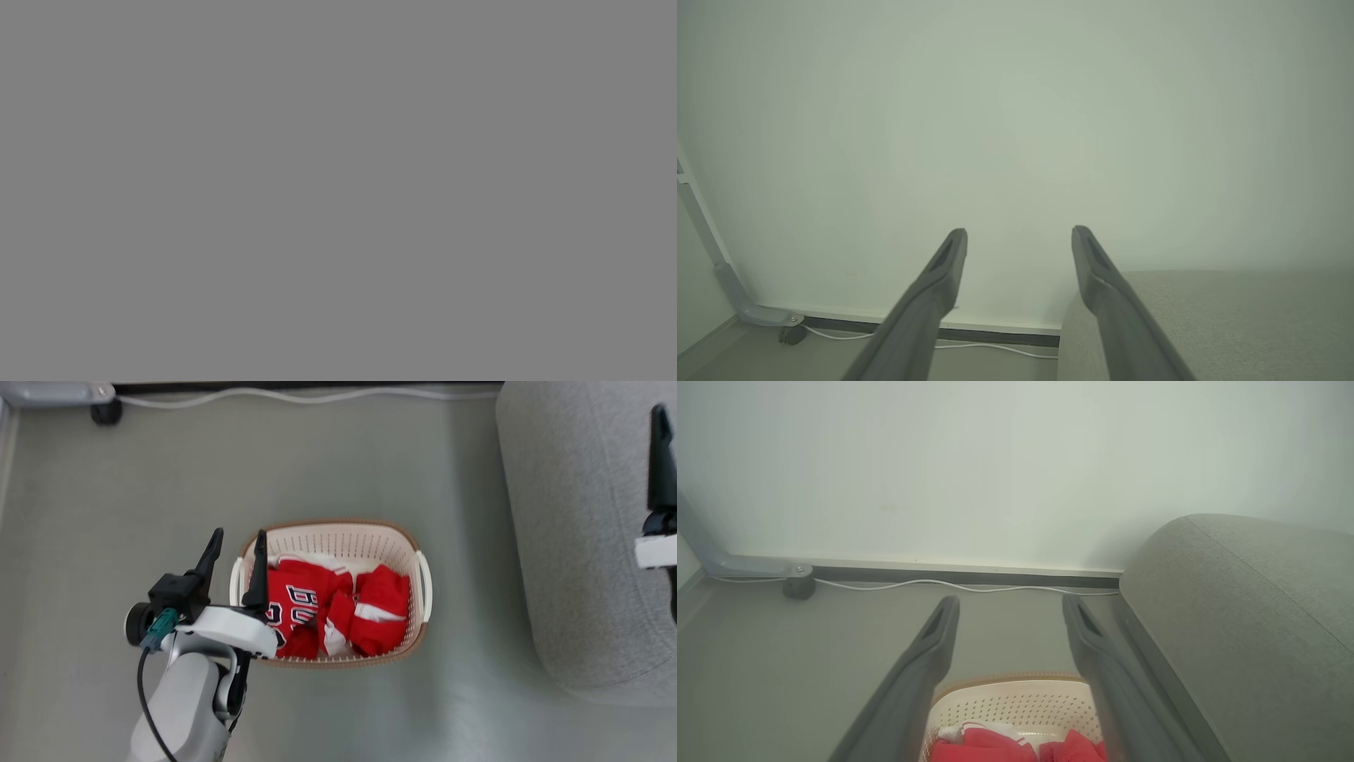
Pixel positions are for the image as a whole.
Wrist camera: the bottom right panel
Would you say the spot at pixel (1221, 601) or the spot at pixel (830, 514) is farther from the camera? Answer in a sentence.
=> Out of the spot at pixel (1221, 601) and the spot at pixel (830, 514), the one further from the camera is the spot at pixel (830, 514).
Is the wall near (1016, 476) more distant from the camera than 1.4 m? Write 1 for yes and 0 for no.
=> 0
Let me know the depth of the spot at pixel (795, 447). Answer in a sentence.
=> The spot at pixel (795, 447) has a depth from the camera of 0.443 m.
